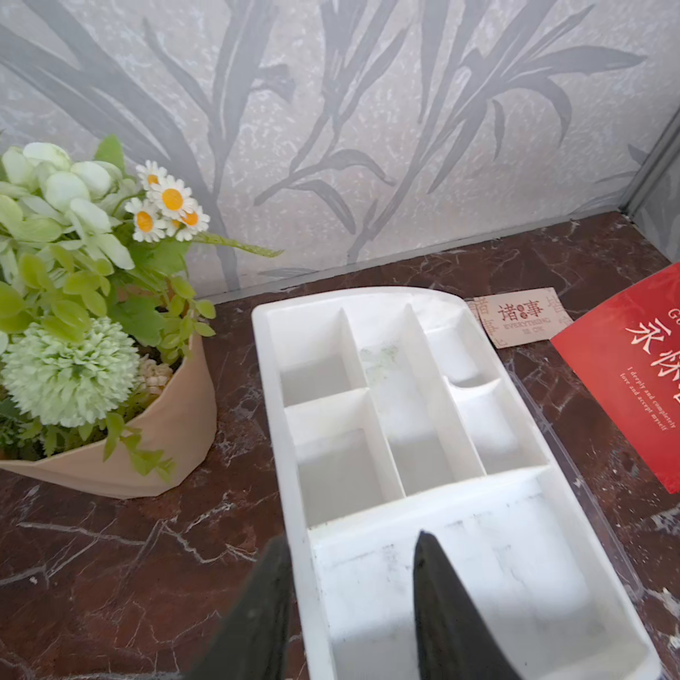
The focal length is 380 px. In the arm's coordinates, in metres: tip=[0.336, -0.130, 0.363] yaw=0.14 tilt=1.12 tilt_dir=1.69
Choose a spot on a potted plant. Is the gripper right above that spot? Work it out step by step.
Potted plant: pixel (43, 348)
Going straight down, the gripper lands at: (339, 605)
Gap right in the picture: about -0.162 m
Gap up in the picture: about 0.102 m
Picture right, in the arm's axes = (cos(yaw), sin(yaw)) = (cos(0.14), sin(0.14)) = (0.990, 0.140)
Picture up, in the arm's axes = (-sin(yaw), cos(yaw)) = (-0.140, 0.990)
Move = gap right * picture right + gap up * picture up = -0.162 * (0.990, 0.140) + 0.102 * (-0.140, 0.990) = (-0.175, 0.078) m
Target = tip + move = (0.336, -0.130) + (-0.175, 0.078) = (0.161, -0.052) m
Distance to move = sqrt((-0.175)^2 + 0.078^2) = 0.192 m
Lined up (within 0.02 m)? 0.192 >= 0.02, so no
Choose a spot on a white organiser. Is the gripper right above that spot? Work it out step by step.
White organiser: pixel (409, 445)
Going straight down, the gripper lands at: (339, 605)
Gap right in the picture: about 0.047 m
Gap up in the picture: about 0.088 m
Picture right, in the arm's axes = (cos(yaw), sin(yaw)) = (cos(0.14), sin(0.14)) = (0.990, 0.140)
Picture up, in the arm's axes = (-sin(yaw), cos(yaw)) = (-0.140, 0.990)
Move = gap right * picture right + gap up * picture up = 0.047 * (0.990, 0.140) + 0.088 * (-0.140, 0.990) = (0.034, 0.094) m
Target = tip + move = (0.336, -0.130) + (0.034, 0.094) = (0.370, -0.036) m
Distance to move = sqrt(0.034^2 + 0.094^2) = 0.100 m
Lined up (within 0.02 m)? 0.100 >= 0.02, so no
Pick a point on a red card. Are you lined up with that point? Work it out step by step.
Red card: pixel (636, 348)
Going straight down, the gripper lands at: (339, 605)
Gap right in the picture: about 0.194 m
Gap up in the picture: about 0.132 m
Picture right, in the arm's axes = (cos(yaw), sin(yaw)) = (cos(0.14), sin(0.14)) = (0.990, 0.140)
Picture up, in the arm's axes = (-sin(yaw), cos(yaw)) = (-0.140, 0.990)
Move = gap right * picture right + gap up * picture up = 0.194 * (0.990, 0.140) + 0.132 * (-0.140, 0.990) = (0.174, 0.158) m
Target = tip + move = (0.336, -0.130) + (0.174, 0.158) = (0.510, 0.028) m
Distance to move = sqrt(0.174^2 + 0.158^2) = 0.235 m
Lined up (within 0.02 m)? 0.235 >= 0.02, so no
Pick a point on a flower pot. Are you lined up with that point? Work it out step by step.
Flower pot: pixel (175, 423)
Going straight down, the gripper lands at: (339, 605)
Gap right in the picture: about -0.147 m
Gap up in the picture: about 0.131 m
Picture right, in the arm's axes = (cos(yaw), sin(yaw)) = (cos(0.14), sin(0.14)) = (0.990, 0.140)
Picture up, in the arm's axes = (-sin(yaw), cos(yaw)) = (-0.140, 0.990)
Move = gap right * picture right + gap up * picture up = -0.147 * (0.990, 0.140) + 0.131 * (-0.140, 0.990) = (-0.164, 0.109) m
Target = tip + move = (0.336, -0.130) + (-0.164, 0.109) = (0.172, -0.021) m
Distance to move = sqrt((-0.164)^2 + 0.109^2) = 0.197 m
Lined up (within 0.02 m)? 0.197 >= 0.02, so no
